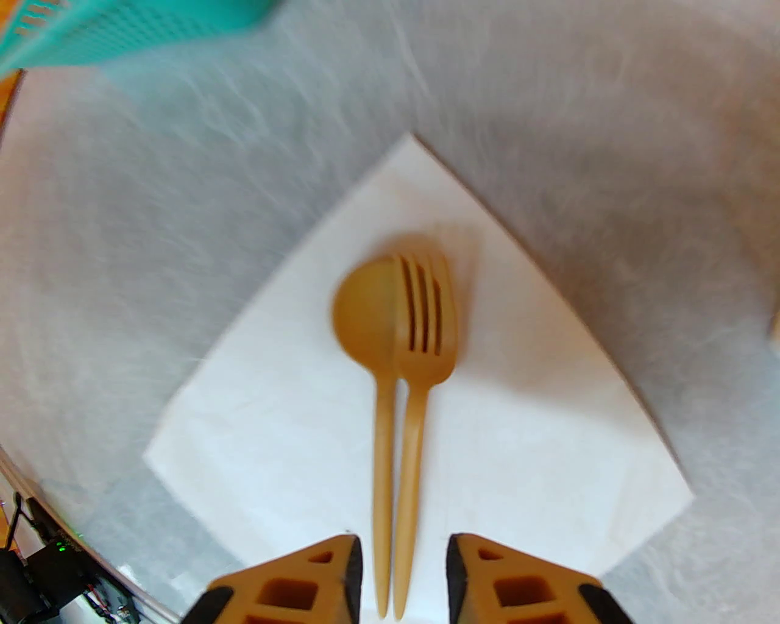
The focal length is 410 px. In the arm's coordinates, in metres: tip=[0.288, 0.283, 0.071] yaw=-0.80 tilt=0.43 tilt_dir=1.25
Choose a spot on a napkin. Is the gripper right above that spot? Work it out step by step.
Napkin: pixel (545, 458)
Spot straight below the gripper: (438, 443)
Gap right in the picture ≈ 0.043 m
Gap up in the picture ≈ -0.006 m
Picture right, in the arm's axes = (cos(yaw), sin(yaw)) = (cos(-0.80), sin(-0.80)) = (0.697, -0.717)
Picture up, in the arm's axes = (-sin(yaw), cos(yaw)) = (0.717, 0.697)
Move = gap right * picture right + gap up * picture up = 0.043 * (0.697, -0.717) + (-0.006) * (0.717, 0.697) = (0.026, -0.035) m
Goal = tip + move = (0.288, 0.283) + (0.026, -0.035) = (0.314, 0.248) m
Length of the move = sqrt(0.026^2 + (-0.035)^2) = 0.044 m
Lined up (within 0.02 m)? 0.044 >= 0.02, so no
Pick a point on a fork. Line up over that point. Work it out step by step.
Fork: pixel (426, 323)
Spot straight below the gripper: (438, 443)
Gap right in the picture ≈ -0.002 m
Gap up in the picture ≈ 0.048 m
Picture right, in the arm's axes = (cos(yaw), sin(yaw)) = (cos(-0.80), sin(-0.80)) = (0.697, -0.717)
Picture up, in the arm's axes = (-sin(yaw), cos(yaw)) = (0.717, 0.697)
Move = gap right * picture right + gap up * picture up = -0.002 * (0.697, -0.717) + 0.048 * (0.717, 0.697) = (0.033, 0.035) m
Goal = tip + move = (0.288, 0.283) + (0.033, 0.035) = (0.321, 0.318) m
Length of the move = sqrt(0.033^2 + 0.035^2) = 0.048 m
Already lined up (within 0.02 m)? 0.048 >= 0.02, so no
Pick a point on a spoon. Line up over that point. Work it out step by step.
Spoon: pixel (364, 304)
Spot straight below the gripper: (438, 443)
Gap right in the picture ≈ -0.024 m
Gap up in the picture ≈ 0.054 m
Picture right, in the arm's axes = (cos(yaw), sin(yaw)) = (cos(-0.80), sin(-0.80)) = (0.697, -0.717)
Picture up, in the arm's axes = (-sin(yaw), cos(yaw)) = (0.717, 0.697)
Move = gap right * picture right + gap up * picture up = -0.024 * (0.697, -0.717) + 0.054 * (0.717, 0.697) = (0.022, 0.055) m
Goal = tip + move = (0.288, 0.283) + (0.022, 0.055) = (0.310, 0.338) m
Length of the move = sqrt(0.022^2 + 0.055^2) = 0.059 m
Already lined up (within 0.02 m)? 0.059 >= 0.02, so no
